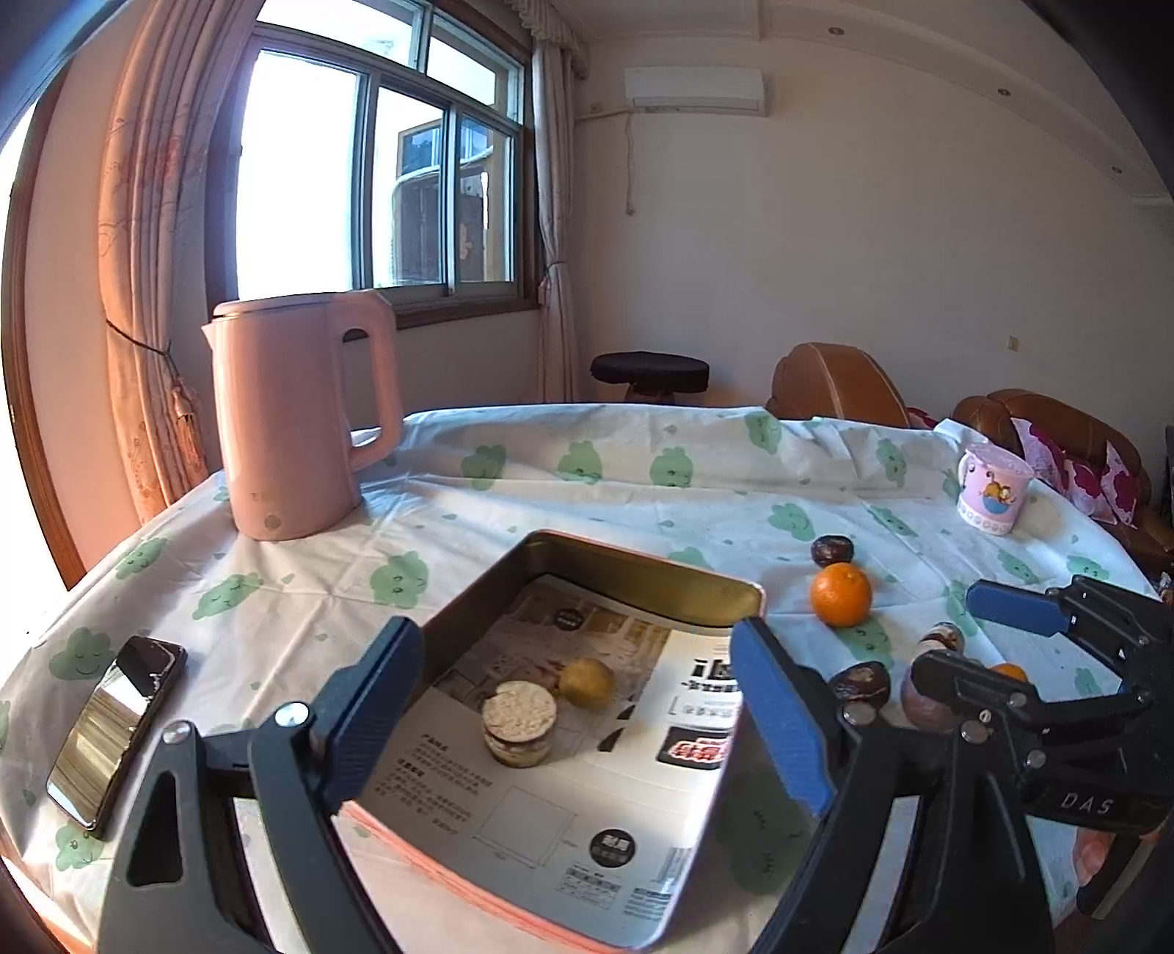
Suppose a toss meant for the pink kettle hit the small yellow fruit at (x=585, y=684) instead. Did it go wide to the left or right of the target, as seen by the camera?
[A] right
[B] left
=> A
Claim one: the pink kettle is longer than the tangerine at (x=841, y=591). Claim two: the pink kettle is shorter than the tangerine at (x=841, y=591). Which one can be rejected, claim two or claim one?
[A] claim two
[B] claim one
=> A
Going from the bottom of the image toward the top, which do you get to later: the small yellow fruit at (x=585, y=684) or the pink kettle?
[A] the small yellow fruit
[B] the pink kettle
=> B
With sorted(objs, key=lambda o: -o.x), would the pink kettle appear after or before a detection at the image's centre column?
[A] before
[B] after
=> B
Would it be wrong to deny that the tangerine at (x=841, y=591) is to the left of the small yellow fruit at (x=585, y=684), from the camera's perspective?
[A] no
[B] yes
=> A
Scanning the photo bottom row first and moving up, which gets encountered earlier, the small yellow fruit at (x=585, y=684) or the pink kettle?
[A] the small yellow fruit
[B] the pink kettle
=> A
